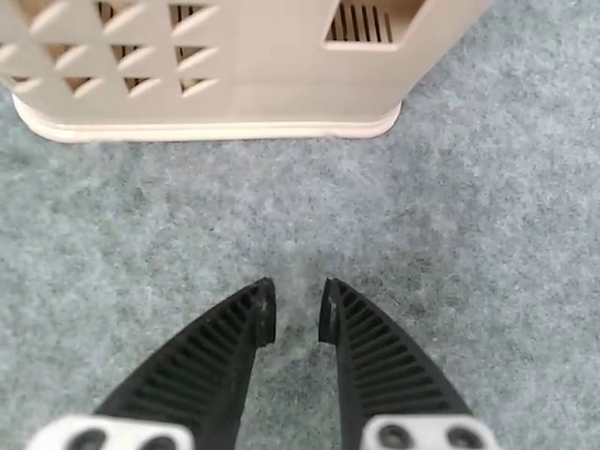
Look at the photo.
> What is the true 3D distance from the point at (x=361, y=259) to the point at (x=503, y=375)?
A. 2.7 inches
B. 5.8 inches
C. 12.4 inches
D. 26.5 inches
A. 2.7 inches
> What is the true 3D distance from the point at (x=74, y=389) to the point at (x=296, y=297)?
A. 5.0 inches
B. 2.9 inches
B. 2.9 inches
> What is the true 3D distance from the point at (x=75, y=235) to the point at (x=579, y=364)?
A. 7.6 inches
B. 11.1 inches
A. 7.6 inches
> Tell which is farther away: the point at (x=503, y=375) or the point at (x=398, y=367).
A. the point at (x=398, y=367)
B. the point at (x=503, y=375)
B. the point at (x=503, y=375)
> What distance separates the point at (x=361, y=259) from the camera?
A. 12.0 inches
B. 6.2 inches
B. 6.2 inches
> Need depth of the point at (x=75, y=235) from the camera.
A. 5.5 inches
B. 10.1 inches
A. 5.5 inches
> Tell me the distance from the camera to the point at (x=296, y=297).
A. 8.8 inches
B. 5.9 inches
B. 5.9 inches
> the depth at the point at (x=579, y=364)?
A. 6.6 inches
B. 13.3 inches
C. 26.7 inches
A. 6.6 inches
